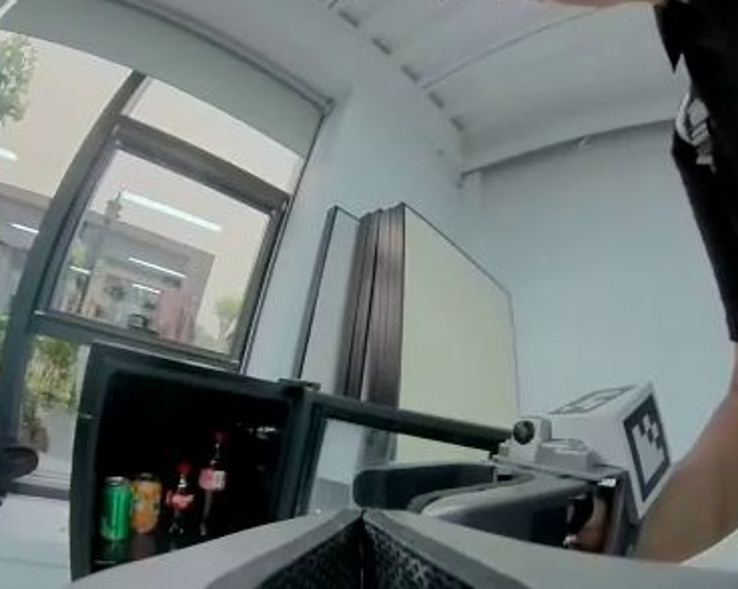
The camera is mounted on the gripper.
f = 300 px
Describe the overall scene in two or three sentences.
A small dark fridge stands open in a white-walled room, with drink cans and bottles inside. Behind it are a large window and some tall panels leaning against the wall. Part of a person is visible at the right edge, near a device carrying a white block.
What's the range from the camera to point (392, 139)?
5.5 feet.
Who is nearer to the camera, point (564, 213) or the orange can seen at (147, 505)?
the orange can seen at (147, 505)
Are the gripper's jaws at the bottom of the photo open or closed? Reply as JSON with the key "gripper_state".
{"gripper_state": "closed"}
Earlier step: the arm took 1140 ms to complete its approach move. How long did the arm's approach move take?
The approach move took 1140 ms.
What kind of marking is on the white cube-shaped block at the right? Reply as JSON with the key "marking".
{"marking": "black and white square marker pattern"}
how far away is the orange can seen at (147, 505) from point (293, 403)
I get 1.2 feet.
